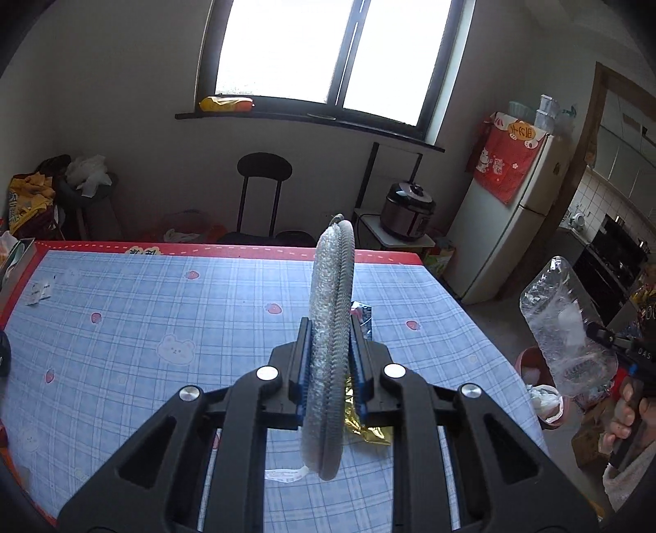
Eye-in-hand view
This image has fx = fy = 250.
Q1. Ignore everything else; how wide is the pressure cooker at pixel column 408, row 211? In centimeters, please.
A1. 26.4cm

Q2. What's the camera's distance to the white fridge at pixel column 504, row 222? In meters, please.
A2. 1.317m

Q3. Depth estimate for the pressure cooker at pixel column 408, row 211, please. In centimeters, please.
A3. 123.6cm

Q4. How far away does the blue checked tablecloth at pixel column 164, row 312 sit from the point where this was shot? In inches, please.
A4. 14.7in

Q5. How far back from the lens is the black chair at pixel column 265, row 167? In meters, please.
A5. 1.025m

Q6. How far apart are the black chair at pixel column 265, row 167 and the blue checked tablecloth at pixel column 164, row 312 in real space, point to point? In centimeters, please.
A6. 82.5cm

